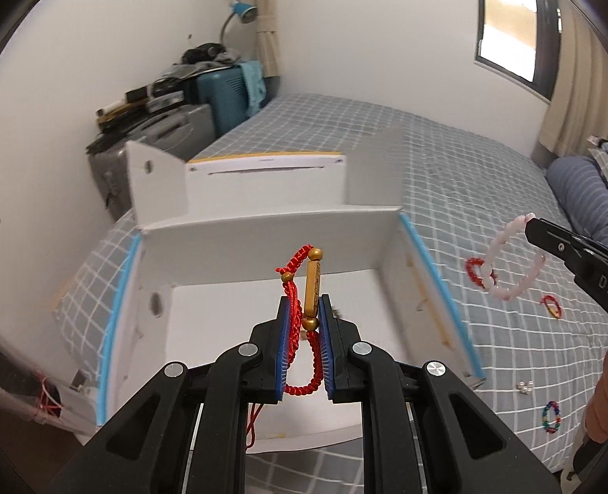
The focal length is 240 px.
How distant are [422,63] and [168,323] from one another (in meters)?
1.299

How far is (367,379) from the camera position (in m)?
0.065

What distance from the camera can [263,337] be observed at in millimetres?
86

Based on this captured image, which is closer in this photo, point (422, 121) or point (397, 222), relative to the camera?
point (397, 222)

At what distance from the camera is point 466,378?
0.522ft

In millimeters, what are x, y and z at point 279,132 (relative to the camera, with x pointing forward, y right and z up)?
(811, -88, 422)

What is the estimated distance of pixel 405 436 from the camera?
1.55 inches

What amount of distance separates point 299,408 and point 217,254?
0.214 meters

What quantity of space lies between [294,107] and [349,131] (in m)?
0.307

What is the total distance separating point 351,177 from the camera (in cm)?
48.0

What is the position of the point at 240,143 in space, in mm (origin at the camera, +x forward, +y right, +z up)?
(748, -218, 354)

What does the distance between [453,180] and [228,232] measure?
2.295 feet

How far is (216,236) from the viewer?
275mm

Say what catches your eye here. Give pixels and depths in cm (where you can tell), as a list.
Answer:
- open white box (266,241): 29.4 cm
- multicoloured bead ring (552,417)
- gold bar (312,290): 11.6 cm

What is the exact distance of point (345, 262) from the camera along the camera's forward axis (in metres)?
0.348

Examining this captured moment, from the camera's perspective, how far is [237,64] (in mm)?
792

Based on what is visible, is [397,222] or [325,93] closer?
[397,222]

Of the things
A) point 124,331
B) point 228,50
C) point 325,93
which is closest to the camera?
point 124,331
